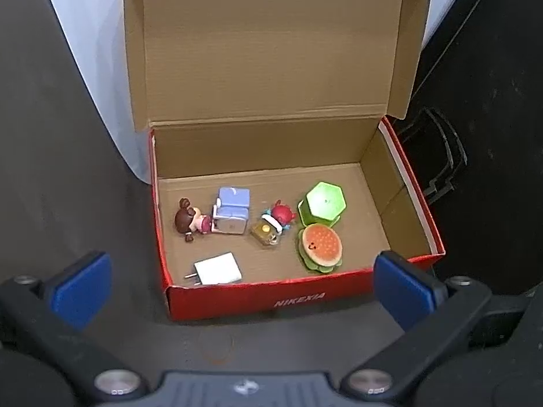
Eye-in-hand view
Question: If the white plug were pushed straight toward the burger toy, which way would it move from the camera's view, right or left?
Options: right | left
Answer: right

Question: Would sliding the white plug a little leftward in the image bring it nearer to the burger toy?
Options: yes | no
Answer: no

